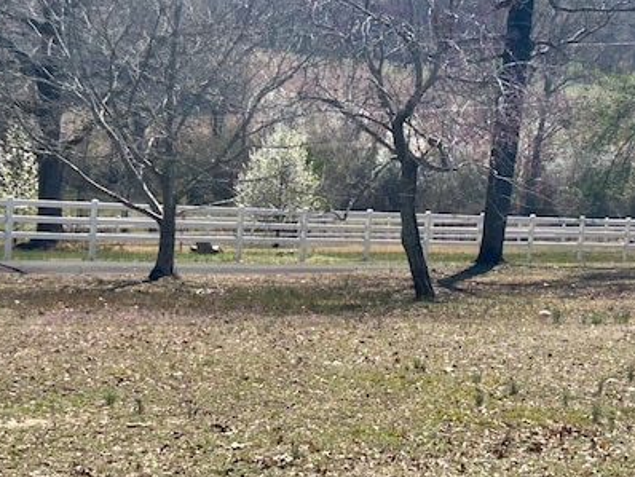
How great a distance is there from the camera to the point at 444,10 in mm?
18011

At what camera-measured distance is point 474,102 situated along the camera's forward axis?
18.3 metres

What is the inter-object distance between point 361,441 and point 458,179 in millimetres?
27430

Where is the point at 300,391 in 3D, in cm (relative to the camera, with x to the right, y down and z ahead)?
(-15, 136, 1046)

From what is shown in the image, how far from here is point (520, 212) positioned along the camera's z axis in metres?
45.1

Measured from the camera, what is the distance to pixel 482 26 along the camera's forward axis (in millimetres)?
17915

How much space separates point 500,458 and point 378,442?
925mm

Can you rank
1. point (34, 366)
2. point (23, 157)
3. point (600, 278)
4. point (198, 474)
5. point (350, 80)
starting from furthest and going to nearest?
point (23, 157)
point (600, 278)
point (350, 80)
point (34, 366)
point (198, 474)

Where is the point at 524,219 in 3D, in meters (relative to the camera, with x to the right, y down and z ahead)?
(5.65, -0.52, 31.88)

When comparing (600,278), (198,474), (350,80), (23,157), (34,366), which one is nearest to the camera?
(198,474)

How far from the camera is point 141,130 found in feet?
68.8

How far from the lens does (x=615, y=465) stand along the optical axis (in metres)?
8.15

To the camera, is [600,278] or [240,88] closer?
[240,88]

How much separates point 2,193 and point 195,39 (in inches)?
622

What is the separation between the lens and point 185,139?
873 inches

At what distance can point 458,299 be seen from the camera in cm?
1958

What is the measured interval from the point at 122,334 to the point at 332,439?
5.29 metres

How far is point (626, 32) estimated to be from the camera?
4146 cm

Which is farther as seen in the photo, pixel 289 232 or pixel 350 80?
pixel 289 232

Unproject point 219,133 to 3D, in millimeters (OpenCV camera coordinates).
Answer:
(-2062, -2215, 24574)

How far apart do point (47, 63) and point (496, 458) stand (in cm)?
1433

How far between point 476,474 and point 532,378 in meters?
3.40

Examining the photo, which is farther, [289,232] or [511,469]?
[289,232]
